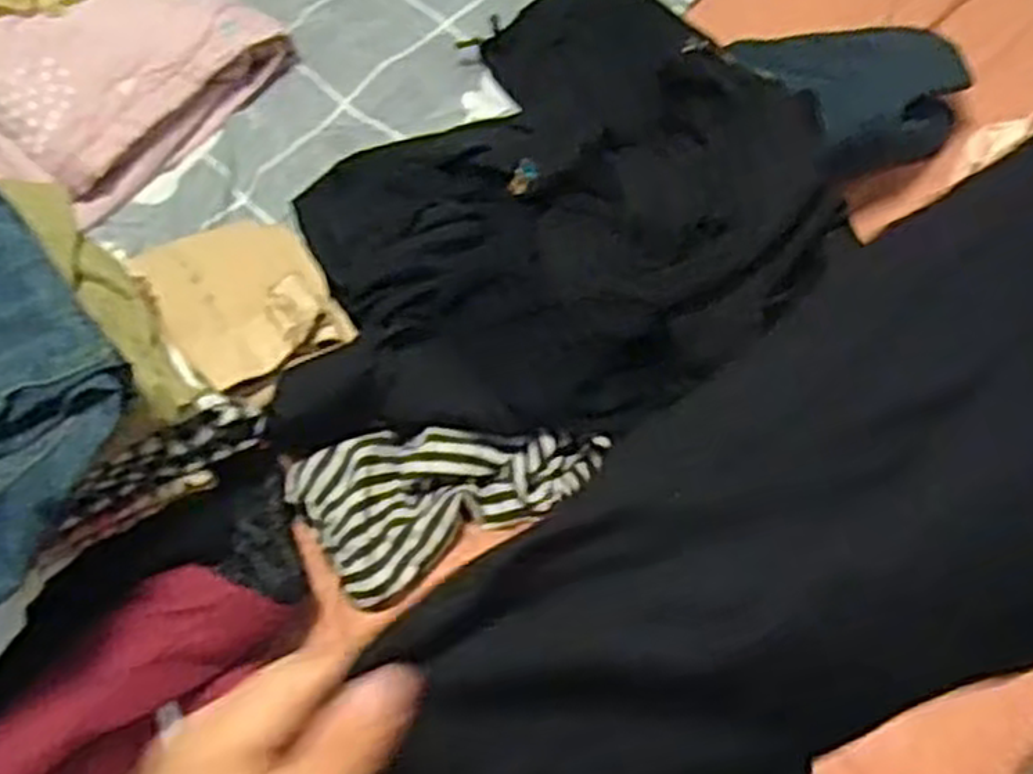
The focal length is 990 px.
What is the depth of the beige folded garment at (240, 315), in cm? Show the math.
Edges: (161, 335), (321, 268)
Actual span: about 15.6 cm
Span in pixels = sqrt((321 - 161)^2 + (335 - 268)^2) = 173 px
Depth = focal length * actual span / span in pixels = 990 * 15.6 / 173 = 89.3 cm
